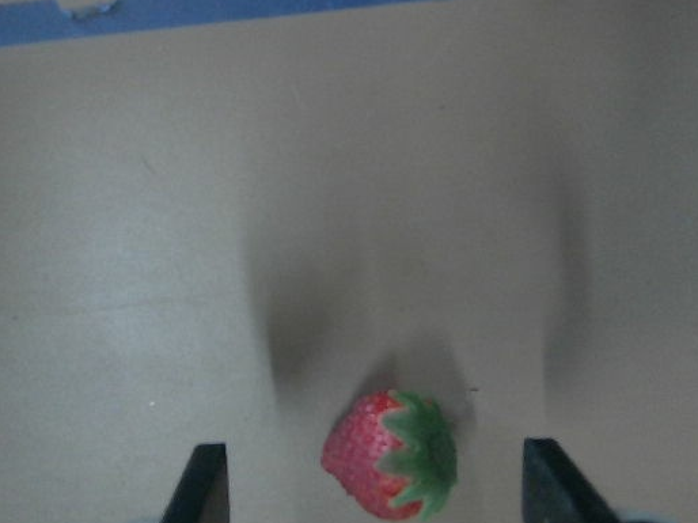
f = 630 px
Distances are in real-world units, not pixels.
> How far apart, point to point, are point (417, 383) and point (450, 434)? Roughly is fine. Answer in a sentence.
Point (417, 383) and point (450, 434) sit about 18 mm from each other.
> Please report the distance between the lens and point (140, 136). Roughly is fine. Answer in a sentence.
The image puts point (140, 136) at a depth of 159 mm.
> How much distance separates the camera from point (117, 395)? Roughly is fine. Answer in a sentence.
The z-distance from the camera to point (117, 395) is 178 mm.
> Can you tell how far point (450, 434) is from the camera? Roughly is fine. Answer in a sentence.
Point (450, 434) is at a depth of 183 mm.
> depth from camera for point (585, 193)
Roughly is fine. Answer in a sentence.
Point (585, 193) sits 166 mm from the camera.
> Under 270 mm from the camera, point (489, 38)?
yes
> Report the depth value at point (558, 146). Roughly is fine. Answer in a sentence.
Judging by eye, point (558, 146) is 163 mm from the camera.
